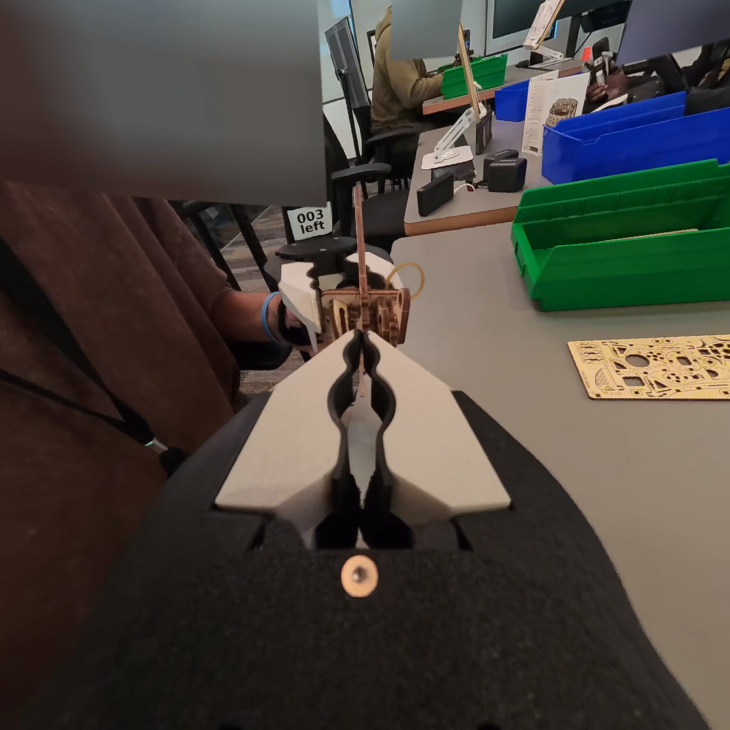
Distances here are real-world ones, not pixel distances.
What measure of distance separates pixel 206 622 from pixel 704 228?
2.471 feet

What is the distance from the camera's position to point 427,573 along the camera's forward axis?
0.050m

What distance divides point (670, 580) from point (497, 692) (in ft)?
0.931

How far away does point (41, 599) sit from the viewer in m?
0.178

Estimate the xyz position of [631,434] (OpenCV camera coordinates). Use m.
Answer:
(0.252, 0.066, 0.289)

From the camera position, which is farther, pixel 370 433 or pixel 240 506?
pixel 370 433

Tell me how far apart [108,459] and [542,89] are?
118.4 cm

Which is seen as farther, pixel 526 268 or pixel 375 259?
pixel 526 268

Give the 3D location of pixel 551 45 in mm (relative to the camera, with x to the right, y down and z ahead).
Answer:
(2069, -3550, 3398)

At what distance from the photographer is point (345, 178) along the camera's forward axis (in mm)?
967

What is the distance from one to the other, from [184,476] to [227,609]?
34mm

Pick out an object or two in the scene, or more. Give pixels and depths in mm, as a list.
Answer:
- blue bin (632, 138): 554 mm
- thin toothed wooden strip (361, 253): 166 mm
- block (367, 316): 158 mm
- green bin (624, 253): 352 mm
- laser-cut parts sheet (651, 371): 327 mm

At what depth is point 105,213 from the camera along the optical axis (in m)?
0.233

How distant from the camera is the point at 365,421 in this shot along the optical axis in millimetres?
367

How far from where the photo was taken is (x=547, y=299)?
41.8 cm

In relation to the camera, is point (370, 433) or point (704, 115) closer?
point (370, 433)

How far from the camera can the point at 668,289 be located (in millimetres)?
378

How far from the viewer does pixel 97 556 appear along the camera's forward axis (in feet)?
0.677
